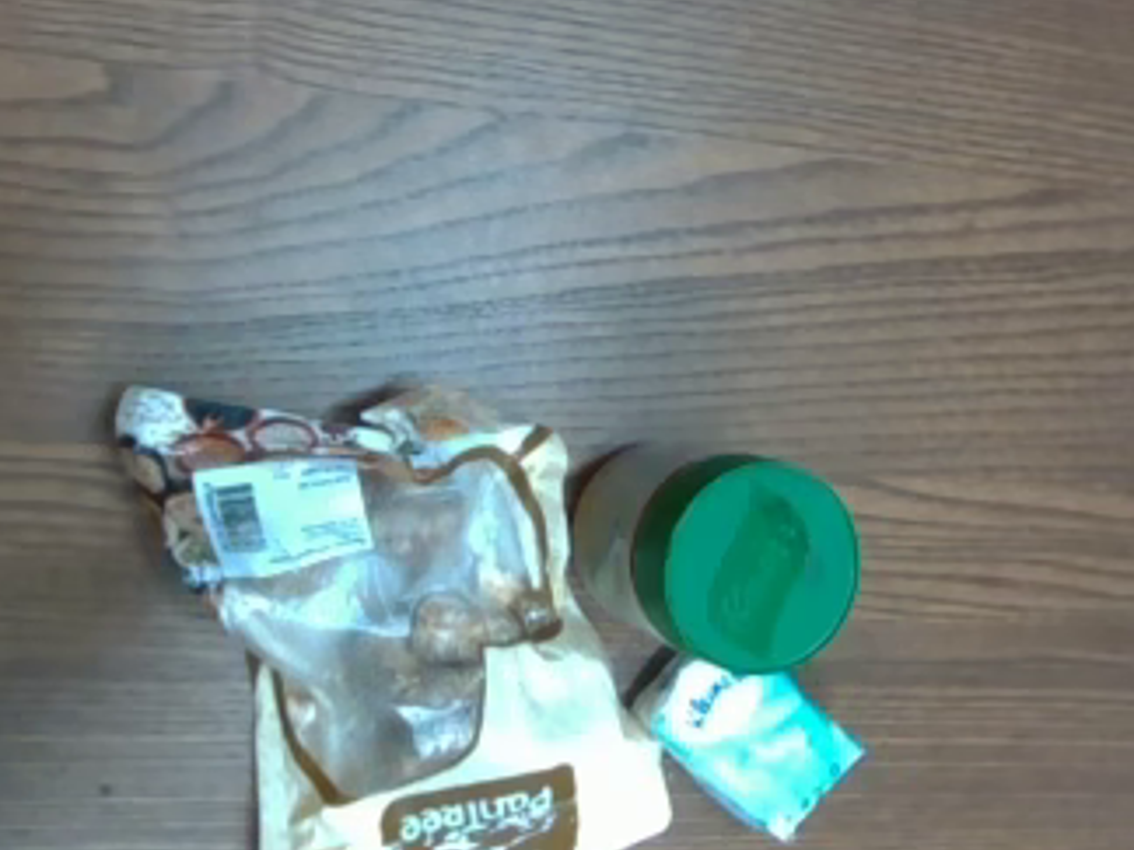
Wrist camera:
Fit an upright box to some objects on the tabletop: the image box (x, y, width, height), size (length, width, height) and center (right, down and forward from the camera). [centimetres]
1. jar with green lid: [574, 444, 284, 231]; [6.4, 6.2, 8.4]; [4.4, 4.1, 38.6] cm

